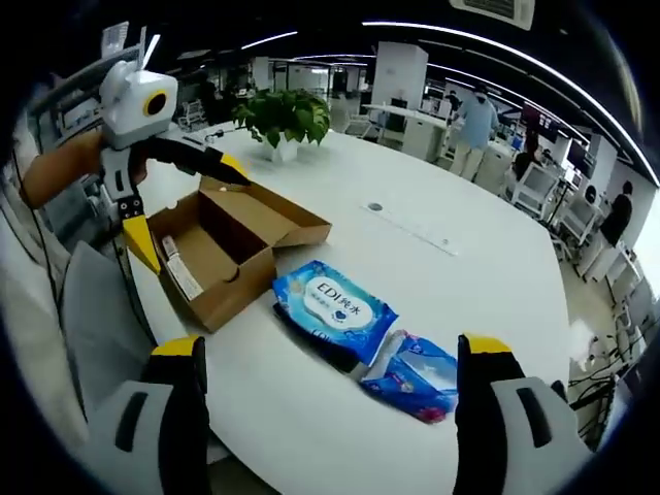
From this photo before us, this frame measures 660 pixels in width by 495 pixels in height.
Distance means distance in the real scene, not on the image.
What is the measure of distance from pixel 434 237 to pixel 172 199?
0.80 meters

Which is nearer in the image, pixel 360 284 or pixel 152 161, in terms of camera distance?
pixel 360 284

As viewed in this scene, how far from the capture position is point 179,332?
27.7 centimetres

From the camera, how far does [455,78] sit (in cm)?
406.8

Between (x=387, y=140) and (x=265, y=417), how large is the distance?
14.836 feet

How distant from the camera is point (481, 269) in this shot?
429 mm

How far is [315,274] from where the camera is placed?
0.35 metres

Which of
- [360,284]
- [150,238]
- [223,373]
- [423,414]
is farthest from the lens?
[360,284]

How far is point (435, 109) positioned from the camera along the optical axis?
161.92 inches

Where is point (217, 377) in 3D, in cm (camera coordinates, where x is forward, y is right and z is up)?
(23.8, -16.4, -19.4)

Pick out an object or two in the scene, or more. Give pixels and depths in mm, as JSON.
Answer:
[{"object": "blue-and-white wet wipes pack", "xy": [334, 303], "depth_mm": 306}, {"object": "open brown cardboard shoe box", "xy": [222, 253], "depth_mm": 415}, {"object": "potted plant", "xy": [284, 113], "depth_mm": 628}, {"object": "blue tissue pack", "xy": [418, 371], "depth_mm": 217}, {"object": "white table", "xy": [433, 258], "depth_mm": 449}, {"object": "power strip", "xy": [413, 225], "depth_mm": 534}]

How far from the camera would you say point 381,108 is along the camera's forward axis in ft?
9.68

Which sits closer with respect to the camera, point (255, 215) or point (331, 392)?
point (331, 392)

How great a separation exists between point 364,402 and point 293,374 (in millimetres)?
106

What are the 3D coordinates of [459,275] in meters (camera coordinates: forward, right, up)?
(0.413, 0.280, -0.071)

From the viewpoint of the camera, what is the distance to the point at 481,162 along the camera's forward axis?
2114 mm

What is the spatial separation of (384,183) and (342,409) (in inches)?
26.02

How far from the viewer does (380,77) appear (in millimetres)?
4204
